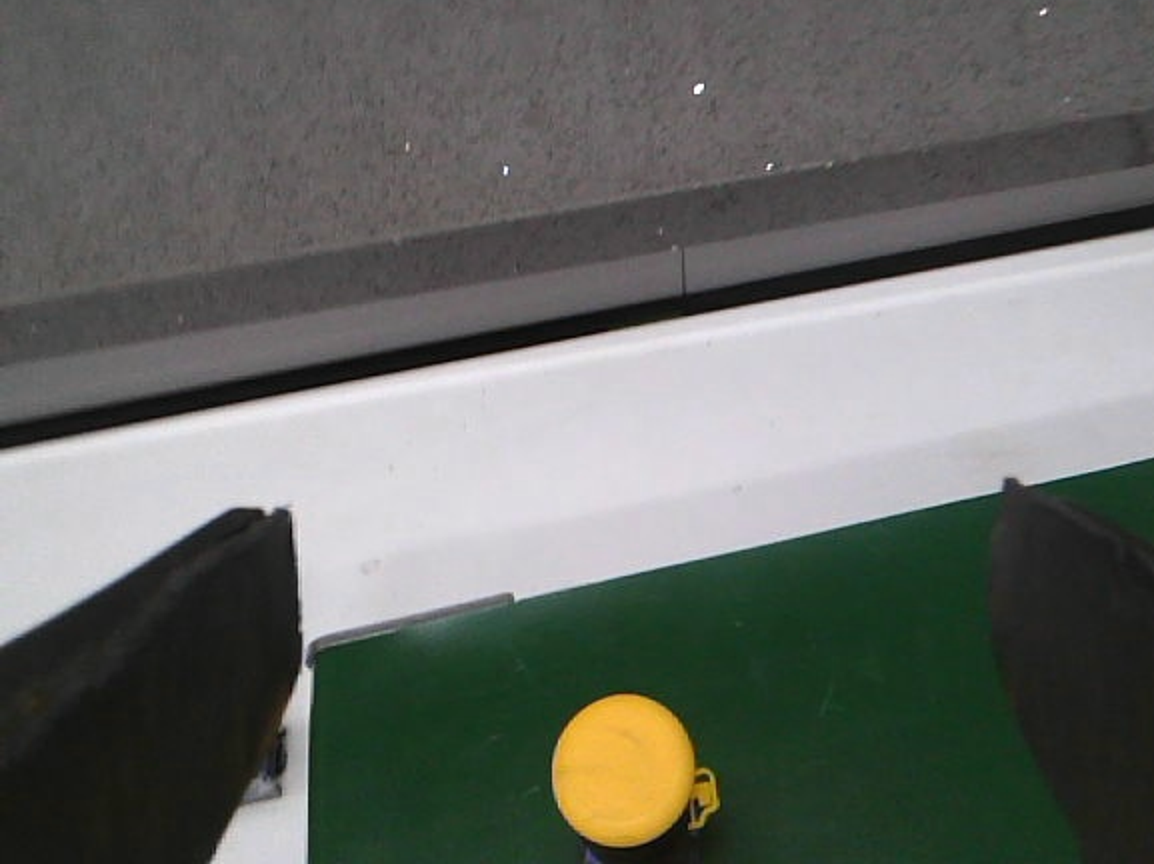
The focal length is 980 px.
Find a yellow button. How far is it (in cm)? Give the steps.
Location: (625, 755)
Opposite edges: (553, 771), (693, 771)
Apparent size = 693 - 553 = 140 px
Real size ≈ 3.6 cm
Distance = focal length · real size / apparent size = 980 · 3.6 / 140 = 25.2 cm
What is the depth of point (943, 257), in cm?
56.9
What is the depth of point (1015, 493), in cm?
9.8
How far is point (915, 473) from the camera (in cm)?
47.5
